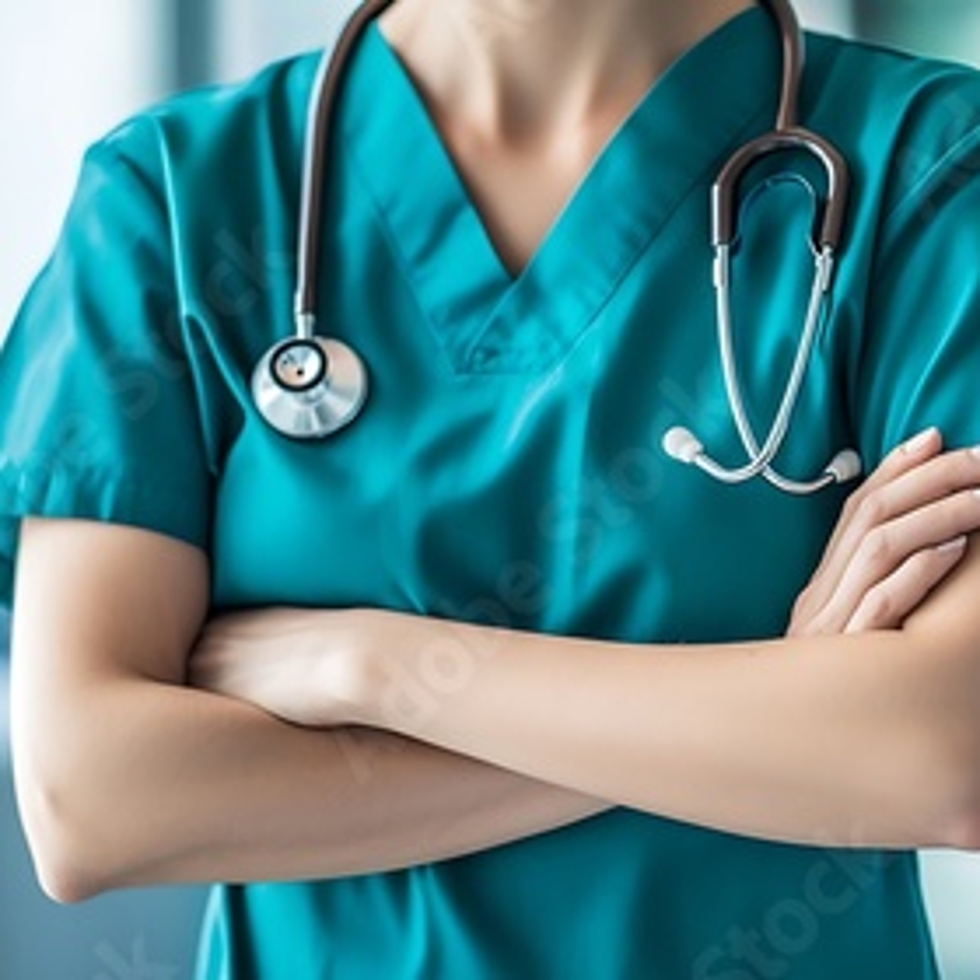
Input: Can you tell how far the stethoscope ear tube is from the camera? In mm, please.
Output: From the lens, the stethoscope ear tube is about 1201 millimetres away.
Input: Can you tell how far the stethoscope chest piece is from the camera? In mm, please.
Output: From the lens, the stethoscope chest piece is about 1185 millimetres away.
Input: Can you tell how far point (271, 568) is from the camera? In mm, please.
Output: From the lens, point (271, 568) is about 1196 millimetres away.
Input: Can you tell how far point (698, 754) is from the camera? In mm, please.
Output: From the lens, point (698, 754) is about 1127 millimetres away.
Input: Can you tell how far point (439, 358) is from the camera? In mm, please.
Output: From the lens, point (439, 358) is about 1211 millimetres away.
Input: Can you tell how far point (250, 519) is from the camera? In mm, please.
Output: From the lens, point (250, 519) is about 1194 millimetres away.
